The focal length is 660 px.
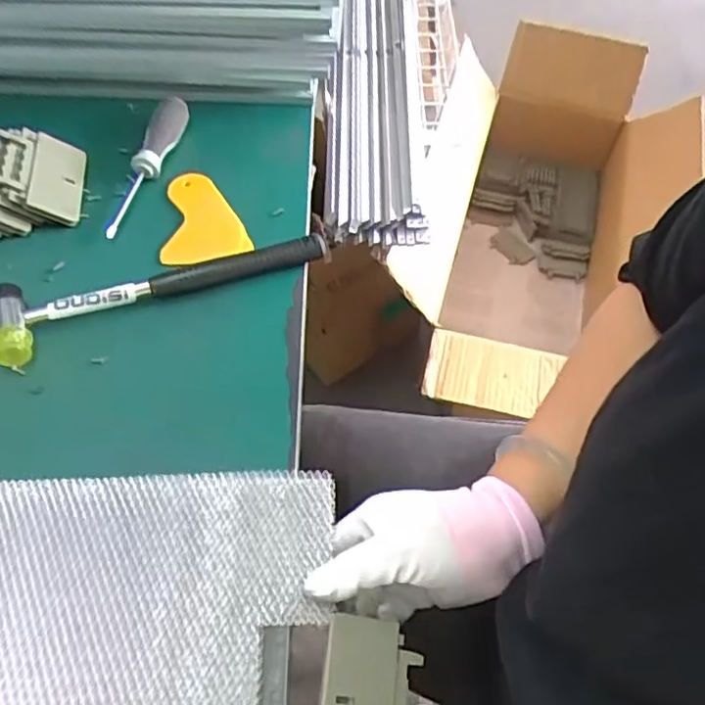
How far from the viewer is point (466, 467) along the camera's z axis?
572 millimetres

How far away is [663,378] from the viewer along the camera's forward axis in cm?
30.0

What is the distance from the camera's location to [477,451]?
58.2 centimetres

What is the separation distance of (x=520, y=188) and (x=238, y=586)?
3.681 feet

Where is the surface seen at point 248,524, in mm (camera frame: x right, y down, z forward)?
(-63, 104, 399)

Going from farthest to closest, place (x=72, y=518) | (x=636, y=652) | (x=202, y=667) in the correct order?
(x=72, y=518)
(x=202, y=667)
(x=636, y=652)

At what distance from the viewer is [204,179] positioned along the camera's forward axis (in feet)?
1.853

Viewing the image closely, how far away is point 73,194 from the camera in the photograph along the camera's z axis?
0.546 m

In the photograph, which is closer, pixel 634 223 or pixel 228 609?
pixel 228 609

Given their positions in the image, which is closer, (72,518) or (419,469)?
(72,518)

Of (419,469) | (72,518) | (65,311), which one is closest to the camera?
(72,518)

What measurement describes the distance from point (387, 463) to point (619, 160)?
0.878m

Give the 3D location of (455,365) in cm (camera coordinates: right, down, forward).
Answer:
(13.9, 1.8, 89.1)

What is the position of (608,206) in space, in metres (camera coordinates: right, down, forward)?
(0.475, -0.272, 1.229)

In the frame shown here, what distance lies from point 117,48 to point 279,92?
0.472 feet

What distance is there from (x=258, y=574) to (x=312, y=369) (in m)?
0.874

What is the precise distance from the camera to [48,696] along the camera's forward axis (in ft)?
1.107

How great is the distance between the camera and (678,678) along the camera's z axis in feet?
0.793

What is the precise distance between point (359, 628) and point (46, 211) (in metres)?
0.391

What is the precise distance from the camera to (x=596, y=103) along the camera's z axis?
51.45 inches

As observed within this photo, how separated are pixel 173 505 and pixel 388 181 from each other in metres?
1.115

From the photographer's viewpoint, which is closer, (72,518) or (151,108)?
(72,518)

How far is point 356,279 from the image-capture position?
3.939ft
